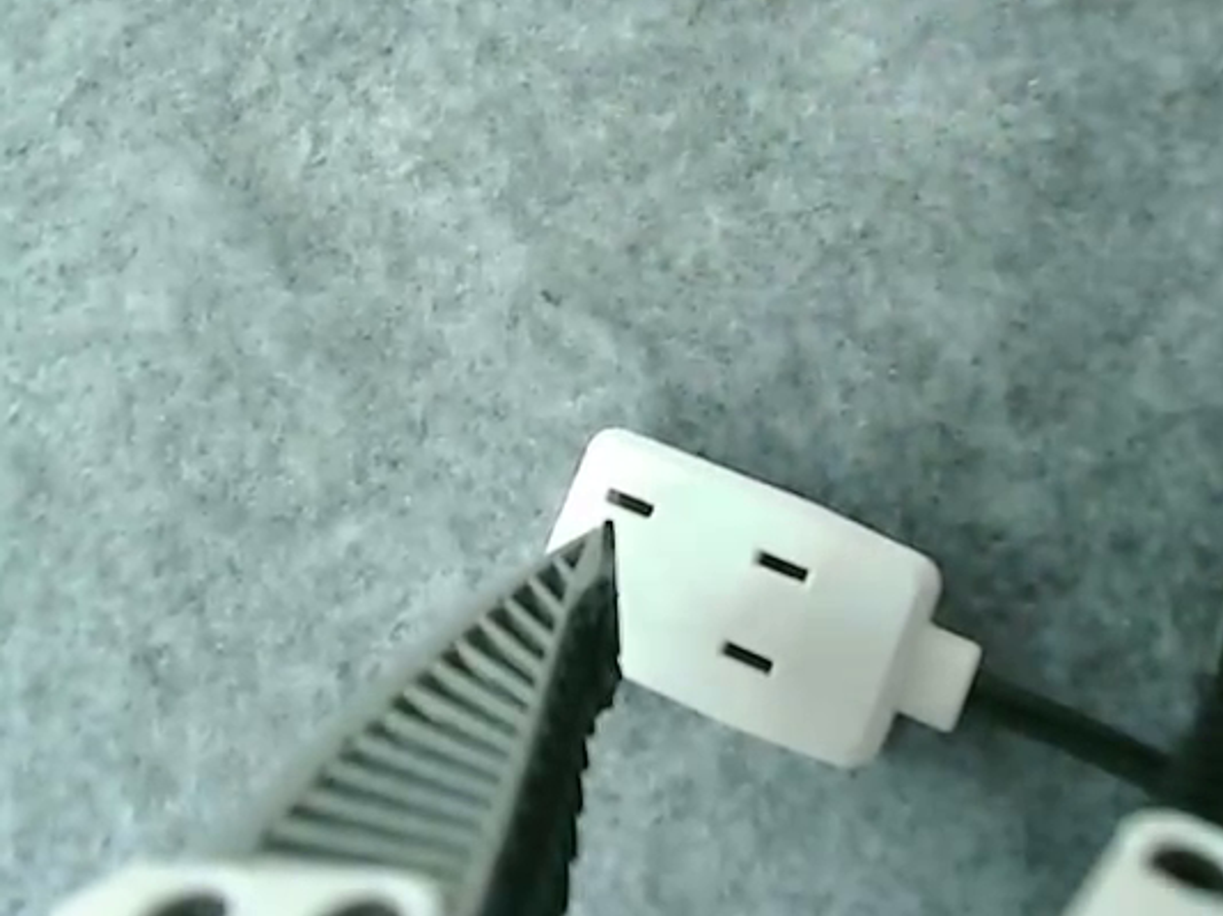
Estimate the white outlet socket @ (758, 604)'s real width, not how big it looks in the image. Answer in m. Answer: 0.03
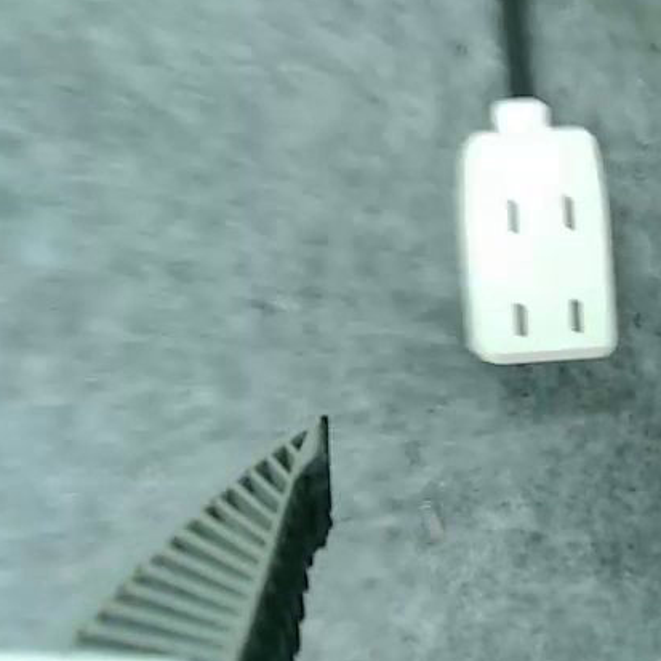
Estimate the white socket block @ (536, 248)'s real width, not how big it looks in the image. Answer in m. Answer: 0.03
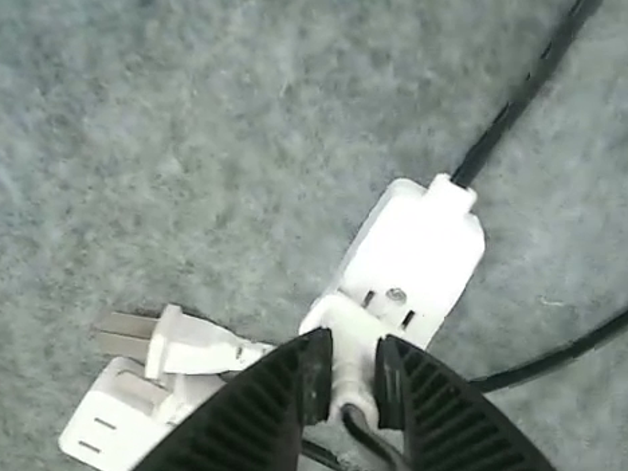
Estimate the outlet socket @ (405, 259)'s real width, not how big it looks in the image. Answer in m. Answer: 0.03
